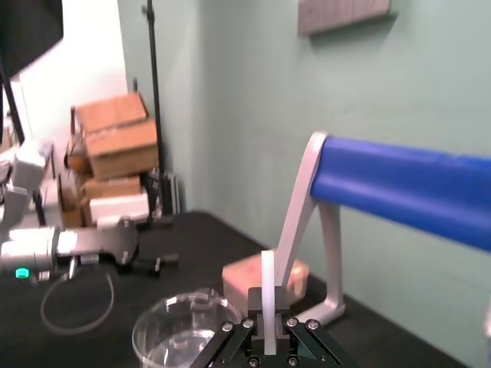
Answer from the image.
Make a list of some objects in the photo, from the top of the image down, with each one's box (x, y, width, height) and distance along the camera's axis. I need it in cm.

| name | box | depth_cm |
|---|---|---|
| black softbox light | [0, 0, 64, 91] | 102.2 |
| black light stand | [0, 57, 46, 169] | 101.3 |
| cardboard box | [75, 94, 83, 86] | 170.7 |
| blue and white rack | [275, 133, 216, 191] | 24.3 |
| cardboard box | [81, 176, 60, 23] | 166.6 |
| cardboard box | [58, 186, 26, 42] | 203.4 |
| white box | [90, 191, 59, 32] | 169.2 |
| pink box | [222, 254, 87, 63] | 46.3 |
| clear glass bowl | [132, 290, 108, 78] | 30.2 |

